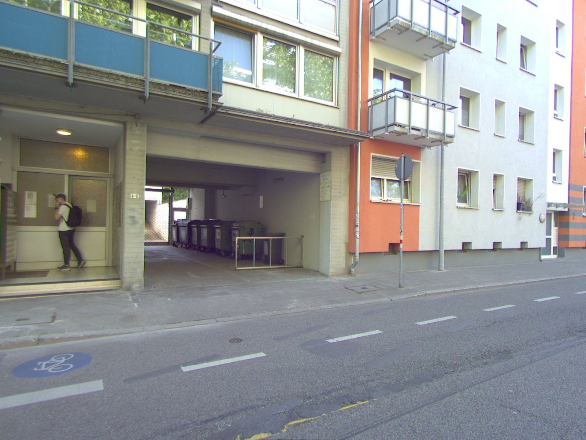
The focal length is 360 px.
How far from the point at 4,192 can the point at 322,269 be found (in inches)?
295

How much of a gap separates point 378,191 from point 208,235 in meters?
8.10

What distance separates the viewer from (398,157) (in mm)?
9072

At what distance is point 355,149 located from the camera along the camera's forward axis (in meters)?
10.2

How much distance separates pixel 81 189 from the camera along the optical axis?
921 cm

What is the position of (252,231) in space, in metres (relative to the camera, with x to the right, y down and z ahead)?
(-1.52, 0.42, 13.29)

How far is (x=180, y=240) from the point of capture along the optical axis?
18774 mm

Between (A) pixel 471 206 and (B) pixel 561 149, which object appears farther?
(B) pixel 561 149

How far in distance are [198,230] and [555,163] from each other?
16836 mm

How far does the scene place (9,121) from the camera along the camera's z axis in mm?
7604

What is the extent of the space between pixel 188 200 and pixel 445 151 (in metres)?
14.4

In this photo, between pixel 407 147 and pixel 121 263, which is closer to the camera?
pixel 121 263

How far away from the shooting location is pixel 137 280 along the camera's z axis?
24.6 feet

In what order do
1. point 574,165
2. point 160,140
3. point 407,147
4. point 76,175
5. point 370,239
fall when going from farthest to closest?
1. point 574,165
2. point 407,147
3. point 370,239
4. point 76,175
5. point 160,140

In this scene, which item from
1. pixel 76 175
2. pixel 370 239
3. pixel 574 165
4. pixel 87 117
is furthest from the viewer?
pixel 574 165

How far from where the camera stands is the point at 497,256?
47.0 feet

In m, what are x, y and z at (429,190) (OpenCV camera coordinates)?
(4.51, -0.92, 11.97)

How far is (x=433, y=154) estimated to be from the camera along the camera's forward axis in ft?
39.5

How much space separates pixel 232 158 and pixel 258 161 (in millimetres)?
737

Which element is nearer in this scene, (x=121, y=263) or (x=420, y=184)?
(x=121, y=263)

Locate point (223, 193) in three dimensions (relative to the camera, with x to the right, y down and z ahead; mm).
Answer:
(-3441, -1268, 17694)

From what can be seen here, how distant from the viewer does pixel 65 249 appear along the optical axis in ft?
28.0

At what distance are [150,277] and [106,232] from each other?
6.69ft
